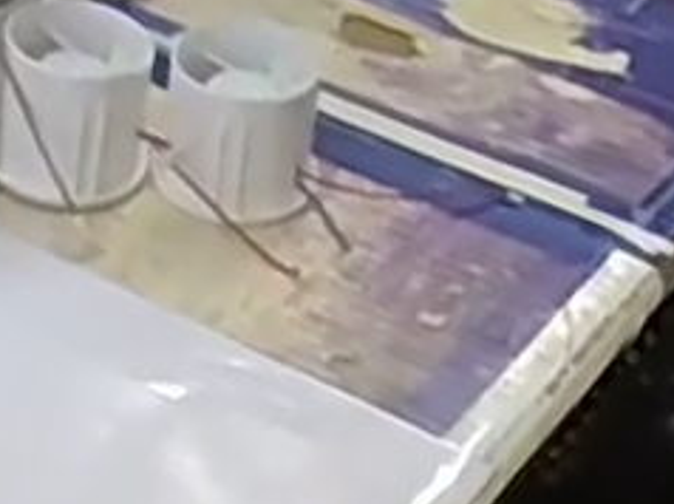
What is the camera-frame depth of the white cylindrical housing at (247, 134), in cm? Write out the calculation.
Edge pixels: (242, 19), (242, 223)
Actual size parallel to the image plane ≈ 7.1 cm
Size in pixels = 223 − 19 = 204 px
Focal length ≈ 1680 px
Depth = focal length × actual size / size in pixels = 1680 × 7.1 / 204 = 58.5 cm
